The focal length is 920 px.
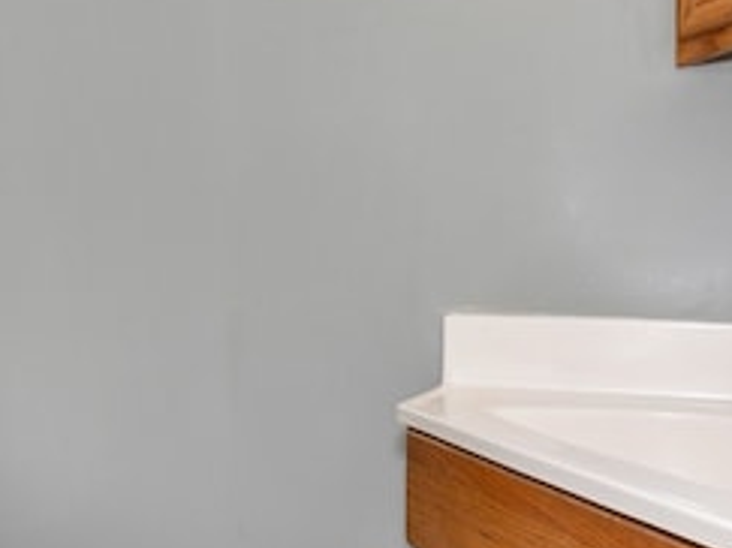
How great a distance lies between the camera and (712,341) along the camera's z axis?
1.14m

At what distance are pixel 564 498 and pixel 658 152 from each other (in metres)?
0.61

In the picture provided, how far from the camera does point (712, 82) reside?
3.89 ft

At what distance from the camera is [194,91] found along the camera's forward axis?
4.65 ft

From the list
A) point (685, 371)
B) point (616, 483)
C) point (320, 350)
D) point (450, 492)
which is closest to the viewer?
point (616, 483)

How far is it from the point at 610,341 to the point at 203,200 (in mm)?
637

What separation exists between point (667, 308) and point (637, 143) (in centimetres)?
22

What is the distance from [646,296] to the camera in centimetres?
121

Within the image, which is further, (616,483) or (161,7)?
(161,7)

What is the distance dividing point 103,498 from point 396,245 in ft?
2.08

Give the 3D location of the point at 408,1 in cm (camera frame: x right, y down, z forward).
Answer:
(6, -39, 131)

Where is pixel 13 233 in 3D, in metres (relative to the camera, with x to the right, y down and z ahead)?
(-0.59, -0.07, 1.52)

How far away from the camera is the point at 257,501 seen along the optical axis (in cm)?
139

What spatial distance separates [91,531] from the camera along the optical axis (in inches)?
58.5

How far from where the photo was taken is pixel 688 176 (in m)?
1.20

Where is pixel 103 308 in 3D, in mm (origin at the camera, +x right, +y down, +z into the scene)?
(-423, 55, 1469)

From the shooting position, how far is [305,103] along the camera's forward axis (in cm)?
136

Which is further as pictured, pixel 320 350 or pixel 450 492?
pixel 320 350

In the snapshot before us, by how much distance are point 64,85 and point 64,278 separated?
0.32 meters

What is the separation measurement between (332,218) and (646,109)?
455 mm

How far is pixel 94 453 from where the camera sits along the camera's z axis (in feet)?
4.85

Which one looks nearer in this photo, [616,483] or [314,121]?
[616,483]

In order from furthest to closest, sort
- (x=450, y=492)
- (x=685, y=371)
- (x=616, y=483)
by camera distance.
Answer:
(x=685, y=371) → (x=450, y=492) → (x=616, y=483)
